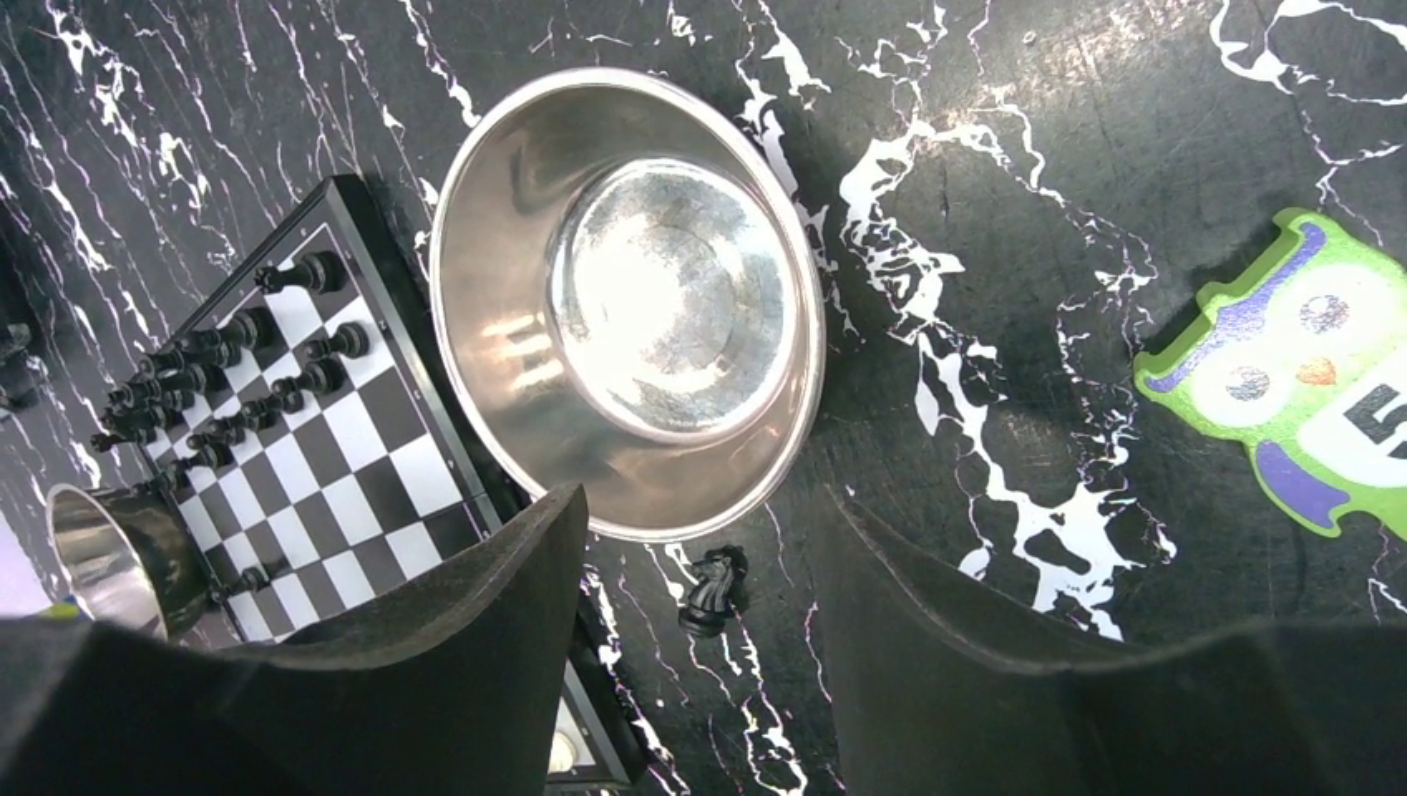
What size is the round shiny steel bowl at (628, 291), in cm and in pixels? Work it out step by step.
True size ~ 13.5 cm
Opposite edges: (562, 72), (691, 535)
Apparent size = sqrt((691 - 562)**2 + (535 - 72)**2) = 481 px
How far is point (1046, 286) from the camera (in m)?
0.19
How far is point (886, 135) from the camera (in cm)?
19.5
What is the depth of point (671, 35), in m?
0.22
